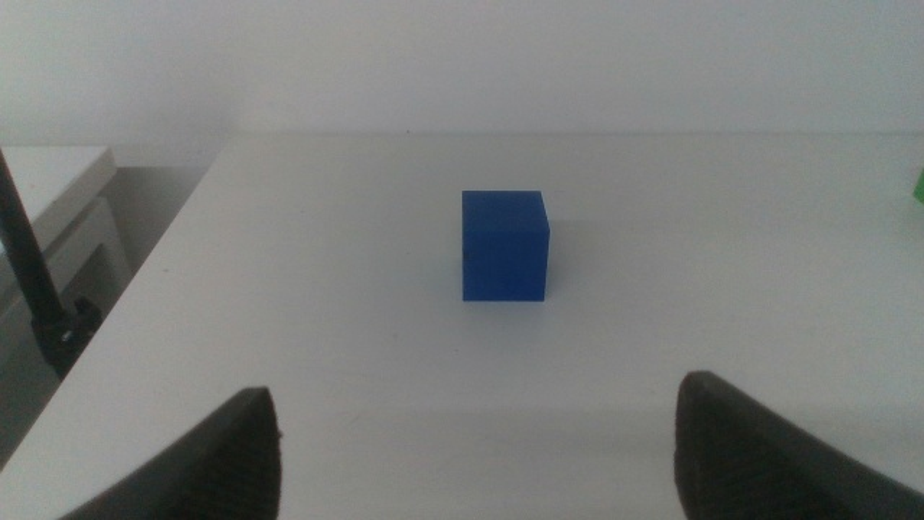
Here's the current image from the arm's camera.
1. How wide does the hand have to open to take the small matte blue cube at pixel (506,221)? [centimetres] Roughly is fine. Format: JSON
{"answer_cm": 5}
